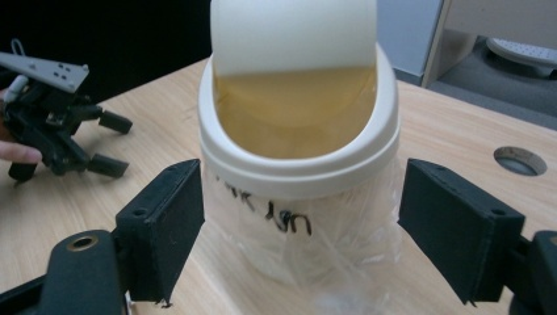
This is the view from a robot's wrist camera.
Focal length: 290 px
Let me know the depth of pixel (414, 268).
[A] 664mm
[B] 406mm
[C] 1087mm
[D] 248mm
D
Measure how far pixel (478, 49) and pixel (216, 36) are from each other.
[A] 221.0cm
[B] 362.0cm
A
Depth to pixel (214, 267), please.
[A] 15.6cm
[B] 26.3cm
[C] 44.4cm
B
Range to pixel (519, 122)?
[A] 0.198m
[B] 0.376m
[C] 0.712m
B
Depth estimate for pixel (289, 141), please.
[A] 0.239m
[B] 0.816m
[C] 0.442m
A
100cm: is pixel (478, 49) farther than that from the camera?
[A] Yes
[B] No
A
